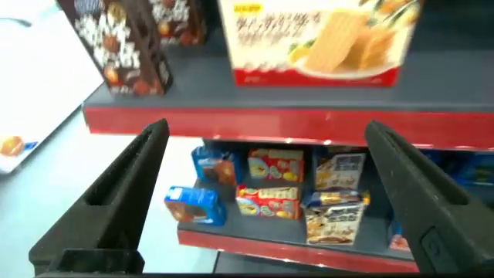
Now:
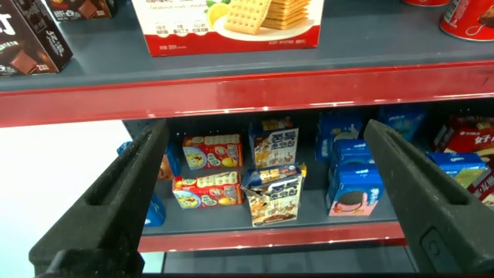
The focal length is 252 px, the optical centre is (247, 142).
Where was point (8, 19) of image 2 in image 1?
[137, 55]
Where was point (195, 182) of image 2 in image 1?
[257, 192]
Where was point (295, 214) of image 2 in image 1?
[352, 239]
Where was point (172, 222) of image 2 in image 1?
[231, 225]
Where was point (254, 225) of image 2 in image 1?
[308, 242]
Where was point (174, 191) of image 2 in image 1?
[237, 197]
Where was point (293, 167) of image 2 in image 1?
[355, 193]
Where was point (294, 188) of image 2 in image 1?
[354, 214]
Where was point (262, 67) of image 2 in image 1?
[336, 104]
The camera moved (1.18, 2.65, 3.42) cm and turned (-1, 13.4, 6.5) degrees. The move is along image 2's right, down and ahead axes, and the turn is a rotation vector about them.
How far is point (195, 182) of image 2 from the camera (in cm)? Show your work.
In image 1: (257, 192)
Lens distortion: small
Corrected for the turn = (257, 192) rotated by (1, -13.4, -6.5) degrees = (203, 190)
Shift in x = 203 − 195 = 8 px, too small to triangulate
Depth ≈ 63.8 cm
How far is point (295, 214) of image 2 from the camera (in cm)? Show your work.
In image 1: (352, 239)
Lens distortion: small
Corrected for the turn = (352, 239) rotated by (1, -13.4, -6.5) degrees = (297, 219)
Shift in y = 219 − 214 = 5 px, too small to triangulate
Depth ≈ 63.0 cm
